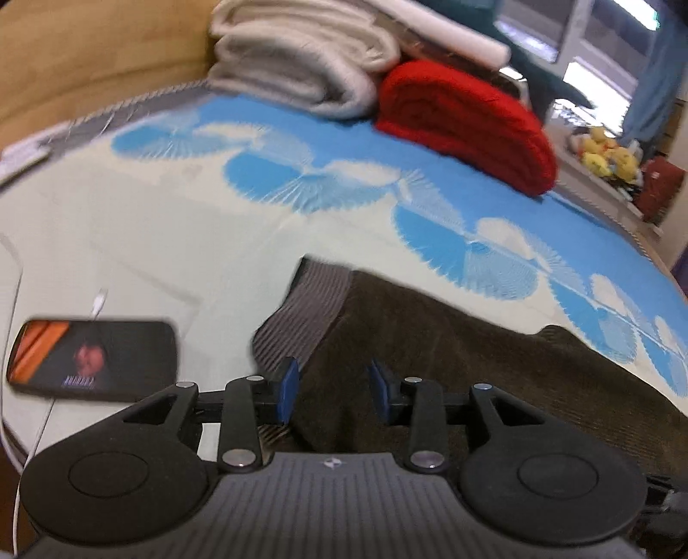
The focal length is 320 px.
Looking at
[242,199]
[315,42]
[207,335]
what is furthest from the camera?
[315,42]

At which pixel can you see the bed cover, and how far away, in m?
(171, 224), 0.348 m

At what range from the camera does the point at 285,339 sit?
203mm

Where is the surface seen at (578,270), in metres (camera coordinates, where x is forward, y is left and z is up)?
(0.562, -0.533, 0.039)

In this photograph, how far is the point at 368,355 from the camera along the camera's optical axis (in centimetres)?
22.7

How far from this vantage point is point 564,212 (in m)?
0.853

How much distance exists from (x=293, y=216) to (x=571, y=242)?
719 mm

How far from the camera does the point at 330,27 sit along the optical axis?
27.77 inches

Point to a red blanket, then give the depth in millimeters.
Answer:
(468, 128), 748 millimeters

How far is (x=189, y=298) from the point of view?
0.280 m

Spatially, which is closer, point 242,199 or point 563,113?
point 242,199

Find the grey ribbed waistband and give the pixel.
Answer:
[310,310]

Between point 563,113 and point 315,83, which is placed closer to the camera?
point 315,83

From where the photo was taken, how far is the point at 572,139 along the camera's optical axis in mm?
1492

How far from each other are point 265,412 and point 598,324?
0.602 m

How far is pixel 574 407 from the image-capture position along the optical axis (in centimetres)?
27.0

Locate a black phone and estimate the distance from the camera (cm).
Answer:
(94, 357), 20.0 cm

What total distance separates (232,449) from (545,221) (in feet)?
2.944

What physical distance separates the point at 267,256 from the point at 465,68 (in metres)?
0.854

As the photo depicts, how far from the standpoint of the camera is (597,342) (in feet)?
1.298

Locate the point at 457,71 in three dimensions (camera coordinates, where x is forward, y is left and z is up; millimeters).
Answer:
(719, -345, 618)
